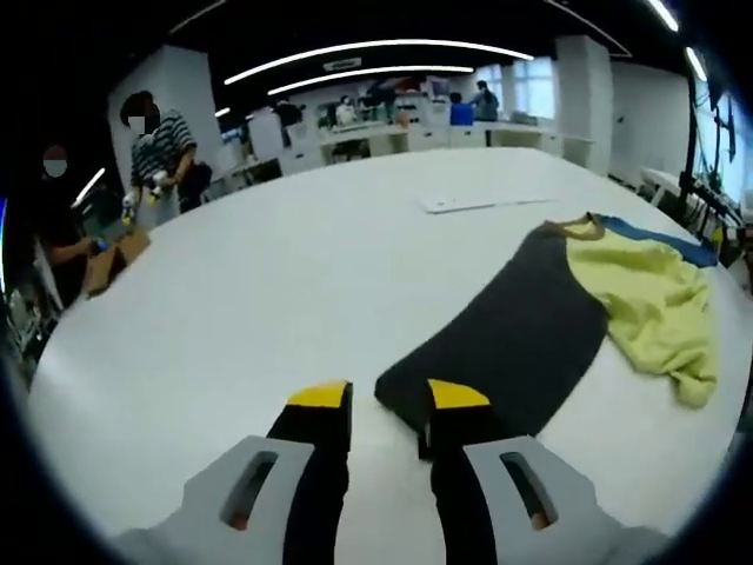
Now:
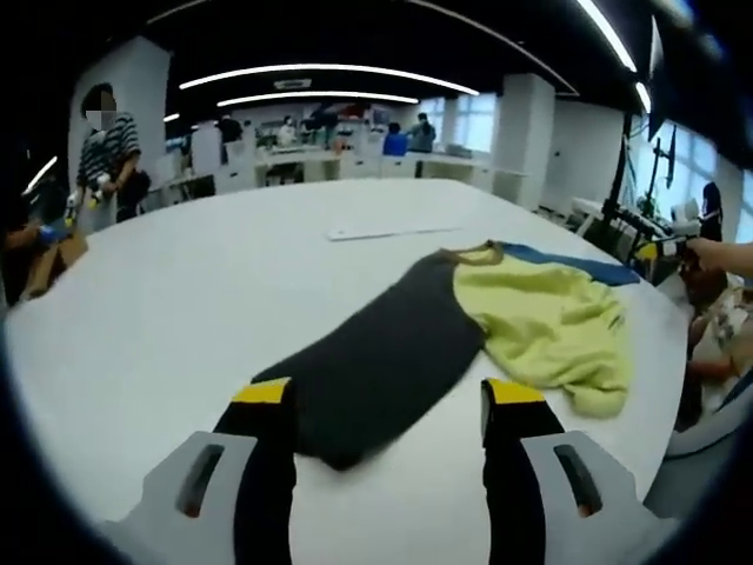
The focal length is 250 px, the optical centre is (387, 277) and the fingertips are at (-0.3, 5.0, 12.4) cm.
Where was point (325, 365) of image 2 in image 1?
[460, 351]
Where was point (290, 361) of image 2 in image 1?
[422, 350]
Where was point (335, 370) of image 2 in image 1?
[474, 357]
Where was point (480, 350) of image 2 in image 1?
[606, 331]
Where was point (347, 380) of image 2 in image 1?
[488, 369]
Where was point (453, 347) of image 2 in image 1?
[582, 329]
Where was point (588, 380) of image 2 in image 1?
[687, 368]
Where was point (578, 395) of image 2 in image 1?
[682, 383]
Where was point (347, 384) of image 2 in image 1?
[489, 373]
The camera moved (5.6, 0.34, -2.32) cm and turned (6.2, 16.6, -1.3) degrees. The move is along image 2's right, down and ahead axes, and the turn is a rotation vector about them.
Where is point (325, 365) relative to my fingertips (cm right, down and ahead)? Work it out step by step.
Same point in image 1: (460, 351)
Lens distortion: too large to triangulate
Depth ≈ 20.6 cm
Right of the camera ≈ -5.4 cm
Down from the camera ≈ 7.7 cm
Offset = (right, down, depth) - fingertips = (-5.4, 7.7, 20.6) - (-0.3, 5.0, 12.4) = (-5.1, 2.7, 8.2) cm
Between the fingers? no
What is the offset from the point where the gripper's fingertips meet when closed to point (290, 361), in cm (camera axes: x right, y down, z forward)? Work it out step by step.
Same point in image 1: (422, 350)
Lens distortion: too large to triangulate
Depth ≈ 20.1 cm
Right of the camera ≈ -8.6 cm
Down from the camera ≈ 7.5 cm
Offset = (right, down, depth) - fingertips = (-8.6, 7.5, 20.1) - (-0.3, 5.0, 12.4) = (-8.3, 2.5, 7.7) cm
Between the fingers? no
